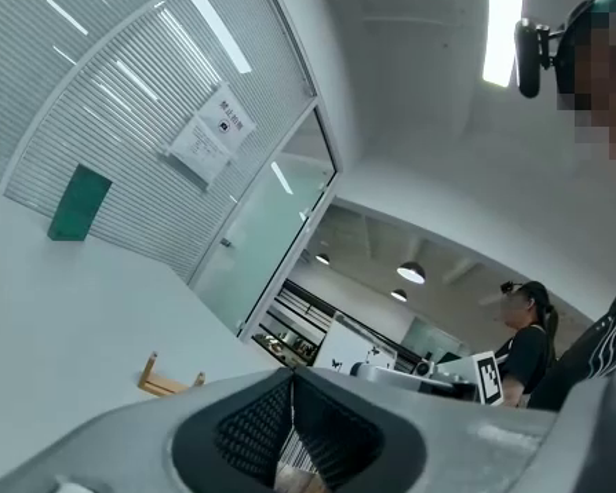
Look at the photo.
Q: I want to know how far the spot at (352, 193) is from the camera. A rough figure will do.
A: It's 2.40 m away.
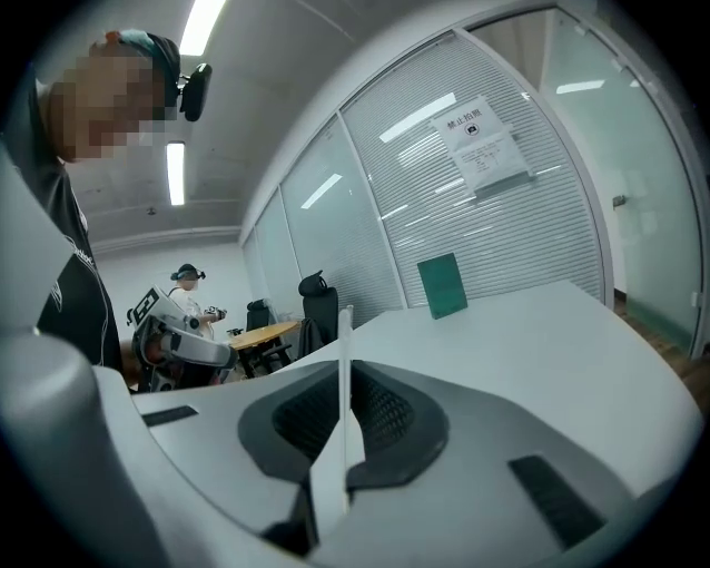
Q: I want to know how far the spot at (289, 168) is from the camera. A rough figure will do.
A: It's 1.60 m away.
